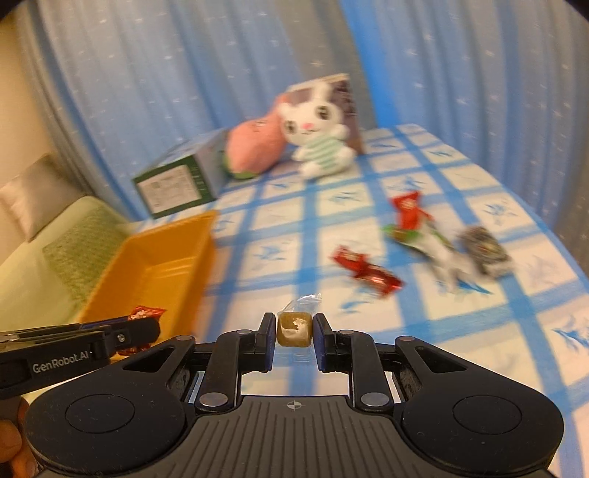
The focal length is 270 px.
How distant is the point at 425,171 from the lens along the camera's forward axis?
1.498 ft

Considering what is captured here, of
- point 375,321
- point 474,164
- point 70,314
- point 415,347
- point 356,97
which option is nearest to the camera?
point 415,347

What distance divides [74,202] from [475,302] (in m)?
1.69

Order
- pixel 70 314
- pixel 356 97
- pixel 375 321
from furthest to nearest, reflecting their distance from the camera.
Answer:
pixel 70 314, pixel 356 97, pixel 375 321

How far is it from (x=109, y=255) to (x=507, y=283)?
1430mm

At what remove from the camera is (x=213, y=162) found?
637 millimetres

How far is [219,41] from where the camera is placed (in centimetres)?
65.0

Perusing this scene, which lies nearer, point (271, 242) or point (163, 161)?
point (271, 242)

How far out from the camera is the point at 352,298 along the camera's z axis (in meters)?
0.30

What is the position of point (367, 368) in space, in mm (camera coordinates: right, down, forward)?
(21, 32, 71)

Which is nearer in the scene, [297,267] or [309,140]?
[297,267]

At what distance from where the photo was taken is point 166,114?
0.88m

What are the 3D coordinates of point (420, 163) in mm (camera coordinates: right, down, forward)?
(254, -183, 488)

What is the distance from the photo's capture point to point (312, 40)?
1.870ft

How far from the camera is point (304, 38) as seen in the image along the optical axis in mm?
569

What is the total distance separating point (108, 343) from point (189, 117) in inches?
37.87

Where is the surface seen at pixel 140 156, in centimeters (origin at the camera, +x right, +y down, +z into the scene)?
(-73.0, -46.7, 110.9)

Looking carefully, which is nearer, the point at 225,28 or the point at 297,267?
the point at 297,267

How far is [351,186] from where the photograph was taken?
0.49m

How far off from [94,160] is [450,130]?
1.61 metres

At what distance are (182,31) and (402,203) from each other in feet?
3.08

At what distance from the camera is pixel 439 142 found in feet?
1.76

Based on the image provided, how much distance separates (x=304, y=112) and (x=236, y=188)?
25.5 centimetres
